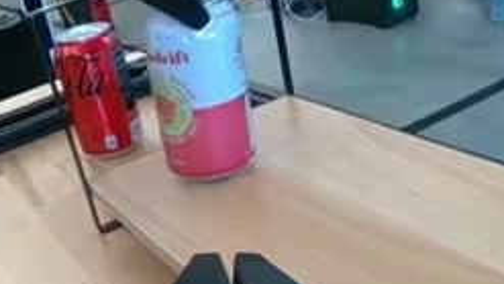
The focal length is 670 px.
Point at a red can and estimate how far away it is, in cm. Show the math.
Position in the image: (88, 52)
Edges: (80, 24), (115, 155)
Apparent size = √((115 - 80)² + (155 - 24)²) = 136 px
Real size ≈ 12.7 cm
Depth = focal length · real size / apparent size = 670 · 12.7 / 136 = 62.6 cm
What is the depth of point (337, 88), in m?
2.985
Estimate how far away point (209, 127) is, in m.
0.450
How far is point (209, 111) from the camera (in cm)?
44.4
